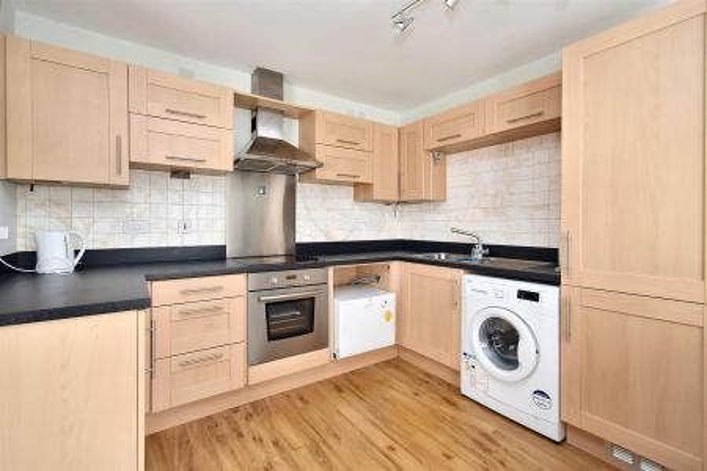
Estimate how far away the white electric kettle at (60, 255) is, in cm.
182.7
